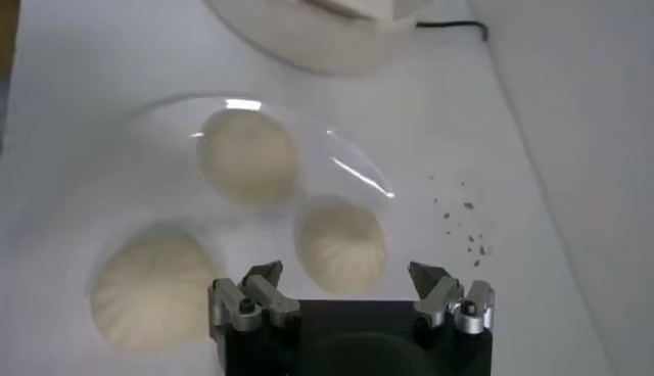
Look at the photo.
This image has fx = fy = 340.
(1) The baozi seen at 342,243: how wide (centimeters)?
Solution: 8.3 cm
